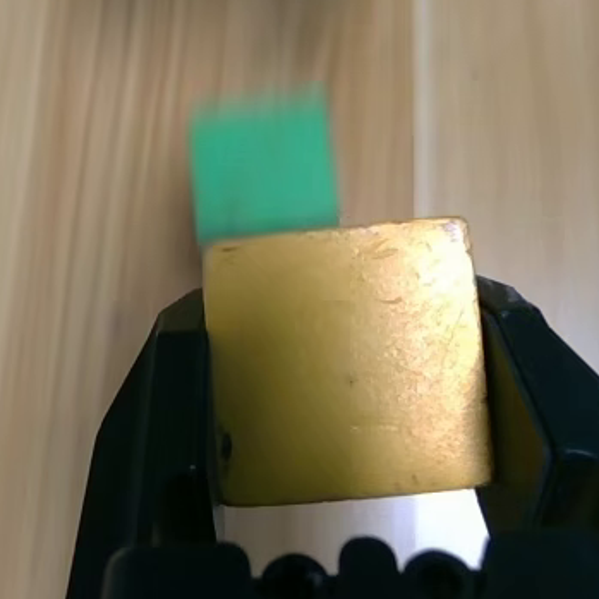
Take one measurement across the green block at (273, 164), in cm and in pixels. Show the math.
Physical span ≈ 4.1 cm
Edges: (192, 178), (334, 155)
Apparent span = √((334 - 192)² + (178 - 155)²) = 144 px
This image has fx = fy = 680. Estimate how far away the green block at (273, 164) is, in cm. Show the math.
Distance = focal length × physical span / apparent span = 680 × 4.1 / 144 = 19.4 cm
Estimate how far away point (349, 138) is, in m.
0.275
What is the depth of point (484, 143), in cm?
26.8
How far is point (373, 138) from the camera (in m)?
0.273
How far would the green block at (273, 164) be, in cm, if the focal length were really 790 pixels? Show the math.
Distance = focal length × physical span / apparent span = 790 × 4.1 / 144 = 22.5 cm
